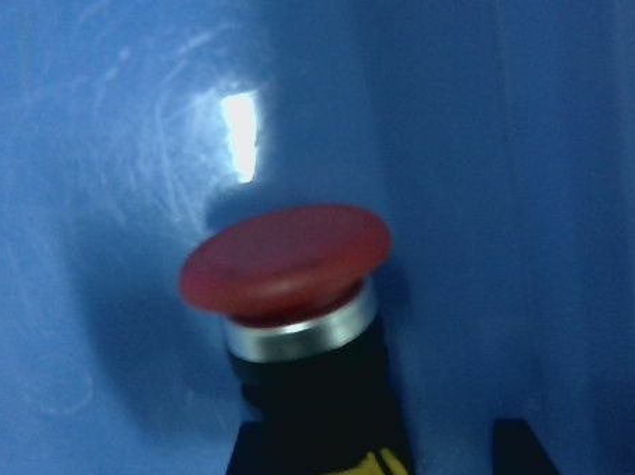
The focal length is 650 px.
* **the spot at (182, 92) z-depth:** 14.2 centimeters
* **d(the spot at (568, 160), the button at pixel (286, 256)):** 6.3 centimeters
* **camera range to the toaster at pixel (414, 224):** not in view
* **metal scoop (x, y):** metal scoop not visible
